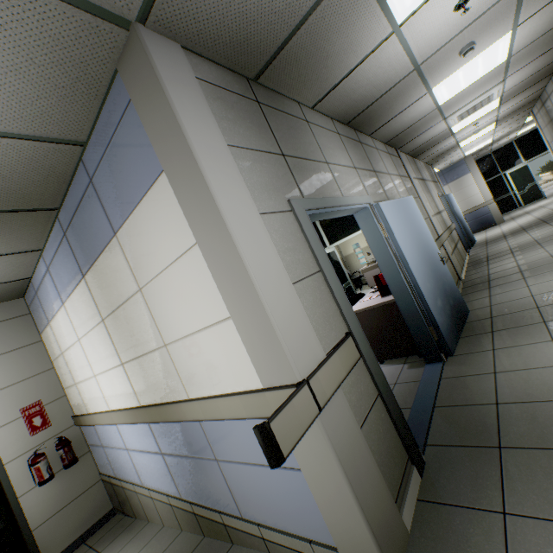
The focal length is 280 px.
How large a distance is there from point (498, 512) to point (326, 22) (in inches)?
133

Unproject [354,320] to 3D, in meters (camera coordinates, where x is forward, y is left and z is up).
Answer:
(2.07, -0.58, -0.33)

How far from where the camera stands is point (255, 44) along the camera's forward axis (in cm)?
199

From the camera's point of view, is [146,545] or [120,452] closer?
[146,545]

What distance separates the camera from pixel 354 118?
3816 millimetres

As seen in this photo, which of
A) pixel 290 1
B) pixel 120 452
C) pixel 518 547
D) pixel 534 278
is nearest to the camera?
pixel 518 547

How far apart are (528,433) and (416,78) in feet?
12.9

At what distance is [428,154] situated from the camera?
320 inches

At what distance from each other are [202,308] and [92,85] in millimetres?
1566

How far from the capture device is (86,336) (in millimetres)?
3322

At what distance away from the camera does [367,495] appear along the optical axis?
4.90 ft

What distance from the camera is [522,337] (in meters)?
3.05

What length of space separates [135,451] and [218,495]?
1.56 meters

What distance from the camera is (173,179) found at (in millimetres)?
1642

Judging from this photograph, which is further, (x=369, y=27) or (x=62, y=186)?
(x=62, y=186)

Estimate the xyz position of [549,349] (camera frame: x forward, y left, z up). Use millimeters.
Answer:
(2652, -2615, -700)

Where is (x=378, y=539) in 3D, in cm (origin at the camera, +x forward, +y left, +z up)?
(143, -52, -136)

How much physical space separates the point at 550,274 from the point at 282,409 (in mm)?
5338

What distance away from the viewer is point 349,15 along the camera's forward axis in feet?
6.91

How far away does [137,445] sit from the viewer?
3.21m

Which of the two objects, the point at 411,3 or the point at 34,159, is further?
the point at 411,3

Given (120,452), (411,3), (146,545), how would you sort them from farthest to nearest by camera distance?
(120,452), (146,545), (411,3)

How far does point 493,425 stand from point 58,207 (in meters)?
4.31
